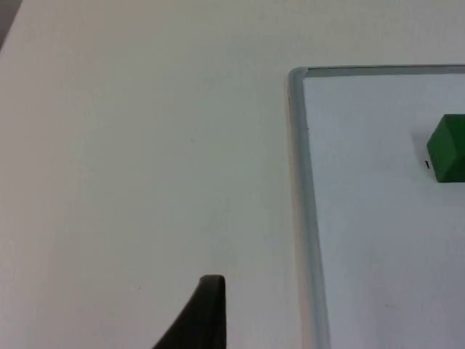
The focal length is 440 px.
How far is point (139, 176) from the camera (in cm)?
45.8
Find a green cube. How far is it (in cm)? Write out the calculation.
Location: (446, 143)
Edge pixels: (446, 114), (446, 182)
Apparent span = 182 - 114 = 68 px
Real span ≈ 6.7 cm
Distance from the camera = focal length · real span / apparent span = 440 · 6.7 / 68 = 43.4 cm
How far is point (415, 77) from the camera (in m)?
0.540
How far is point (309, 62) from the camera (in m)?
0.559
